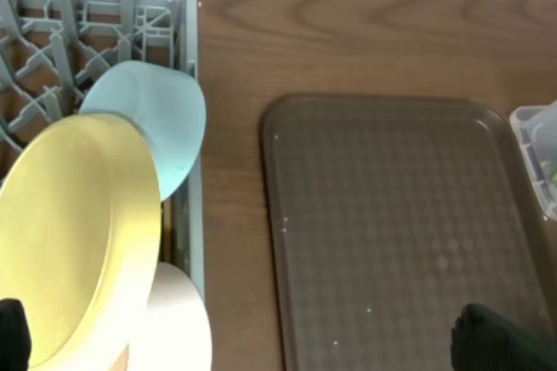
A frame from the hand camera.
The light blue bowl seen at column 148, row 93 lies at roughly 33.3 cm from the camera.
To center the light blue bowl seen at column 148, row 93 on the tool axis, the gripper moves 6.7 cm to the left and 3.1 cm down.
